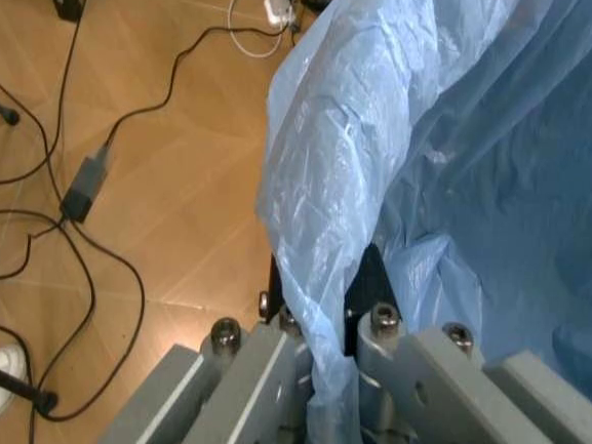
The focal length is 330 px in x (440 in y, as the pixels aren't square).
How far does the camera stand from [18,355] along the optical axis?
27.58 inches

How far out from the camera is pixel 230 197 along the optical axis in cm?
93.4

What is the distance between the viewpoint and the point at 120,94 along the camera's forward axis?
3.194ft

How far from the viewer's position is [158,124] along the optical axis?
3.171 ft

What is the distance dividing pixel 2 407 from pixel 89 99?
2.033 feet

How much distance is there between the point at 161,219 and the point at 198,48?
466 millimetres

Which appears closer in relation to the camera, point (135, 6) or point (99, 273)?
point (99, 273)

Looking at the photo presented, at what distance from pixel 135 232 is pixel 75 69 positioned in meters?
0.45

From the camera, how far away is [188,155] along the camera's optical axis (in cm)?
95.2

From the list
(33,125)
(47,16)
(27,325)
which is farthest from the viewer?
(47,16)

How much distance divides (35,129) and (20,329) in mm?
412

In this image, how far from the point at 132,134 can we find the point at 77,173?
0.544 feet

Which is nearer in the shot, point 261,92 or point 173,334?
point 173,334

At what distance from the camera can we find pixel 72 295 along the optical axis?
77.8cm

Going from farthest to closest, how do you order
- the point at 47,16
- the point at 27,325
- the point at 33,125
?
the point at 47,16, the point at 33,125, the point at 27,325

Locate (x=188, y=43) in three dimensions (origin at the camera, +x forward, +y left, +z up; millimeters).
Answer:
(1079, 350, 434)

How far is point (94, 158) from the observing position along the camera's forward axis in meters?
0.87

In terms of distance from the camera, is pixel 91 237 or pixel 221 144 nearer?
pixel 91 237

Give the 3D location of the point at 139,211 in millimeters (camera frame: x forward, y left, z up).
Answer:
(873, 416, 20)

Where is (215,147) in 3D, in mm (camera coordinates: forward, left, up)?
(977, 235, 165)

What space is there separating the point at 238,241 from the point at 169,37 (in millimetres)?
576

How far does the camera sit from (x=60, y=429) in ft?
2.26

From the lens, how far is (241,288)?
33.83 inches
